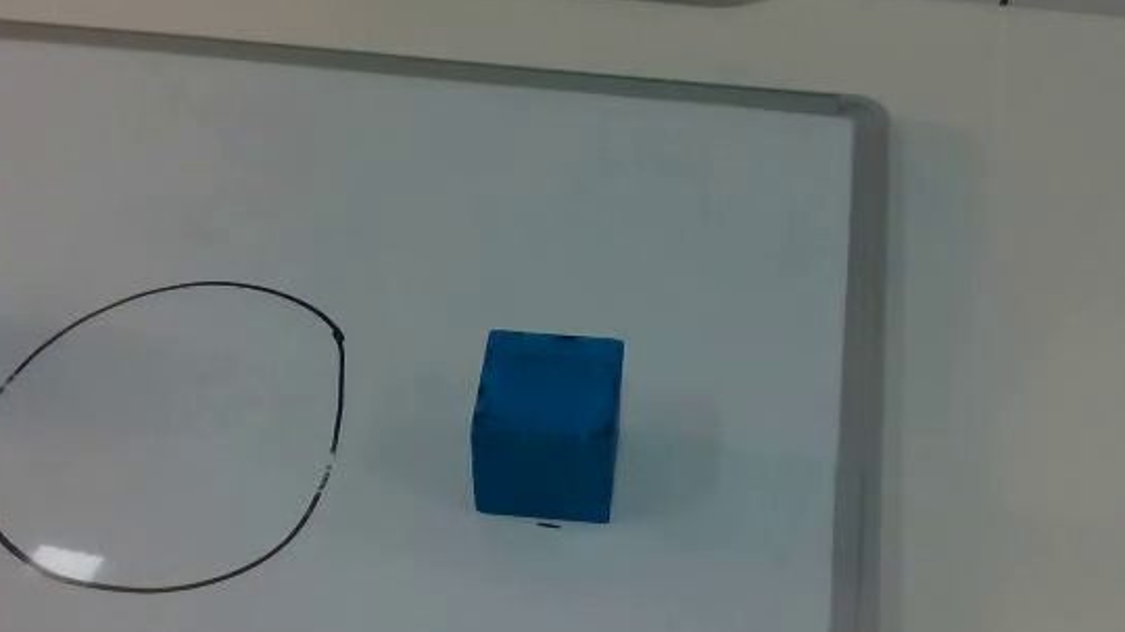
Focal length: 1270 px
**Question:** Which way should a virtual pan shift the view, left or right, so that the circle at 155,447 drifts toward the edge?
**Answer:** Right.

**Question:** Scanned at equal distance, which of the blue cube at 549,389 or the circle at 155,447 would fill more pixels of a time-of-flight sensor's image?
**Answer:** The circle.

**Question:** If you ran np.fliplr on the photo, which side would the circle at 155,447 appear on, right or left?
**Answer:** Right.

